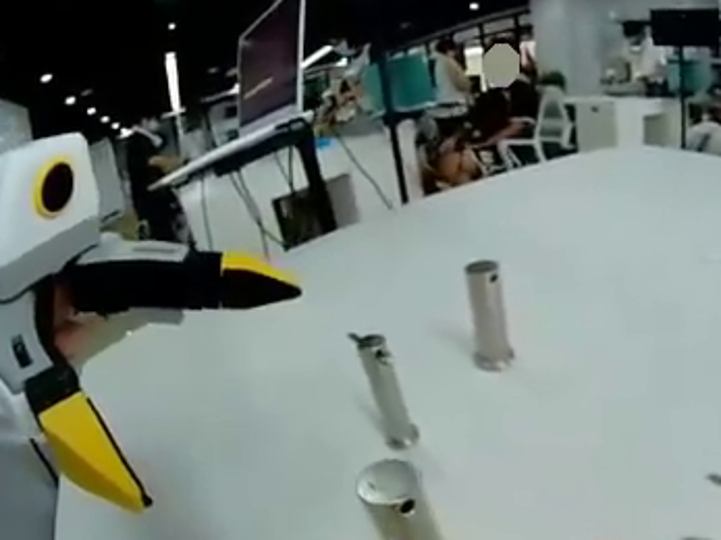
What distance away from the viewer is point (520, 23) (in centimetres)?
498.2

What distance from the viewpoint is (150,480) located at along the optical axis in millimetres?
244

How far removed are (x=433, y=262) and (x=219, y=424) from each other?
0.255m

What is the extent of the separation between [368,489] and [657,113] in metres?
4.037

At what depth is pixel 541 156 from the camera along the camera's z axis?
7.504ft

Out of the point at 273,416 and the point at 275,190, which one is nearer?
the point at 273,416

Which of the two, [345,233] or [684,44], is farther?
[684,44]

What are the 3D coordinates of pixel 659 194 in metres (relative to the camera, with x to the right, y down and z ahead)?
(0.400, -0.124, 0.504)

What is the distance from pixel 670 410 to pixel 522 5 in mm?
6299

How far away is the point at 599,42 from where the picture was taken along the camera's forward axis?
441.4 centimetres

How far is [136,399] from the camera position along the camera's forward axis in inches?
13.90

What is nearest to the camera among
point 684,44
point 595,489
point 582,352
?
point 595,489

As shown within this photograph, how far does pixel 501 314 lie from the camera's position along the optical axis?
0.241m

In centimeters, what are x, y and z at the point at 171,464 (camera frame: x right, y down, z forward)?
(-13.4, 11.8, 25.6)

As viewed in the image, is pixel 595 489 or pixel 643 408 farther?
pixel 643 408

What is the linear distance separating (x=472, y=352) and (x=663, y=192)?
447 millimetres

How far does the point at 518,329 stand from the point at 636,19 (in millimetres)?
5677

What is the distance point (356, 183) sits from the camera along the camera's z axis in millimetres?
2202

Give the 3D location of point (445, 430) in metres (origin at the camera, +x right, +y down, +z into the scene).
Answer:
(0.043, 0.084, 0.216)

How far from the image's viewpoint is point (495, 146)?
223.7cm

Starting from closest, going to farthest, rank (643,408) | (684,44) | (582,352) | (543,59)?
(643,408)
(582,352)
(684,44)
(543,59)

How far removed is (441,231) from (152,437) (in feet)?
1.253

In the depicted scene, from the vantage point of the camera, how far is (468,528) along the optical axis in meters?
0.156
